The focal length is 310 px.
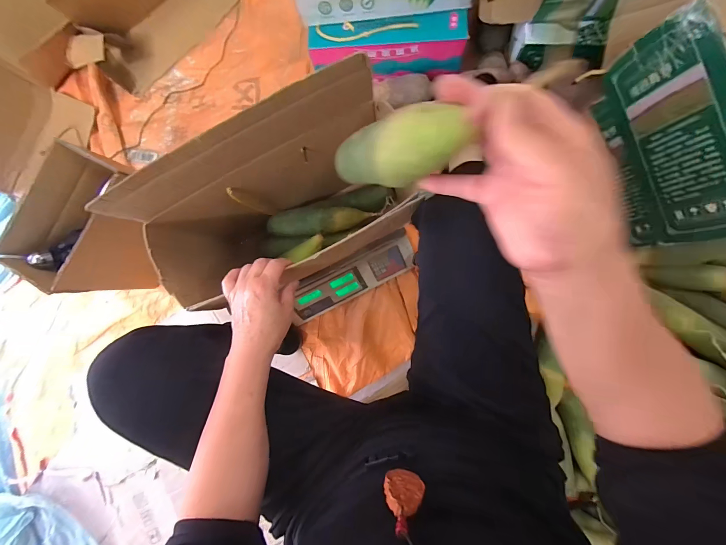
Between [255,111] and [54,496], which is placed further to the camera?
[54,496]

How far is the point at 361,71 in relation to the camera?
1.083ft

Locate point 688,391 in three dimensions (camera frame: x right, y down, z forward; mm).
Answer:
(229, 84, 216)

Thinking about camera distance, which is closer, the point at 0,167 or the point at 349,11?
the point at 349,11

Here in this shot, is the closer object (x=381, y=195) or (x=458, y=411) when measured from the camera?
(x=458, y=411)

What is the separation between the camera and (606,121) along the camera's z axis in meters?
0.52

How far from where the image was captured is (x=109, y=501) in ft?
2.66

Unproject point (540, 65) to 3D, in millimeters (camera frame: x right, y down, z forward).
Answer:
(374, -436, 649)

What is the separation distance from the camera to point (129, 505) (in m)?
0.82

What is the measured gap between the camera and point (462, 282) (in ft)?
1.25

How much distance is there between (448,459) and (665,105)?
19.95 inches

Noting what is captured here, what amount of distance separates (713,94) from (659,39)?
3.62 inches

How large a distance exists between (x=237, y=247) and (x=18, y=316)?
78.5cm

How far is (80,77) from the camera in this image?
2.907ft

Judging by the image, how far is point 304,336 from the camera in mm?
766

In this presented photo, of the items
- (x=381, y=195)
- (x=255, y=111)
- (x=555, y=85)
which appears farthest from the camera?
(x=555, y=85)

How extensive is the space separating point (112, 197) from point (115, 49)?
857mm

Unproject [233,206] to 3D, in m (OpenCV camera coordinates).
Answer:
(-0.206, -0.105, 0.493)

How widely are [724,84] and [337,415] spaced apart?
58.8cm

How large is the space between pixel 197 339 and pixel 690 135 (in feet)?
2.29

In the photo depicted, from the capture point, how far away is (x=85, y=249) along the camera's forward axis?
23.28 inches

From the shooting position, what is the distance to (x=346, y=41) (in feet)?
2.20

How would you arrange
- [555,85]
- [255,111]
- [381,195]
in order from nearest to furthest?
[255,111], [381,195], [555,85]
